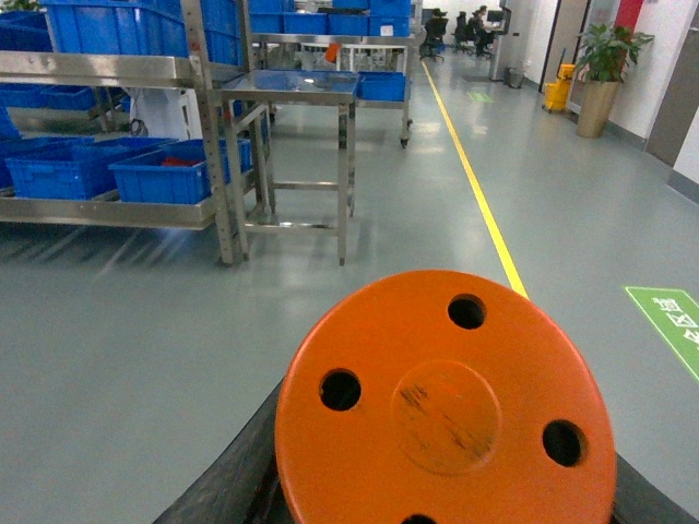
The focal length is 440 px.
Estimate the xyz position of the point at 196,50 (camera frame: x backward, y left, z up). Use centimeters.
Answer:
(-158.1, 58.3, 80.4)

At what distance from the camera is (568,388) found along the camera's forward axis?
7.0 cm

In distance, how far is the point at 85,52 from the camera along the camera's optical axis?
59.18 inches

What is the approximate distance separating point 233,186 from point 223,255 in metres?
0.335

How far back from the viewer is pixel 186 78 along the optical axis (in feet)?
5.187

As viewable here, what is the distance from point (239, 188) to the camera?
1954mm

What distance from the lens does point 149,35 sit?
1490 millimetres

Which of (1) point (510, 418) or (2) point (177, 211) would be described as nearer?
(1) point (510, 418)

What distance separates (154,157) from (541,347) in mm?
2314

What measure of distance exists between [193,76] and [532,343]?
1.838 m

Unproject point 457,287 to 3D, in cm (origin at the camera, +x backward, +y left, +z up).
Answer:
(-7.1, -1.6, -0.3)

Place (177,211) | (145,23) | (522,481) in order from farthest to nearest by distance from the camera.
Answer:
(177,211), (145,23), (522,481)

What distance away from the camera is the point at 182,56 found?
5.702 ft

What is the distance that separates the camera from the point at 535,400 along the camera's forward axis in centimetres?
7.1

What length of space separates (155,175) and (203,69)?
1.503 feet

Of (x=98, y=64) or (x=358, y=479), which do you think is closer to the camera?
(x=358, y=479)

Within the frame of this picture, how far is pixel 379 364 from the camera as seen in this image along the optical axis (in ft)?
0.236

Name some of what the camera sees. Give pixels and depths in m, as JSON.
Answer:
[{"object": "orange cap", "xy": [442, 405], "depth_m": 0.072}]
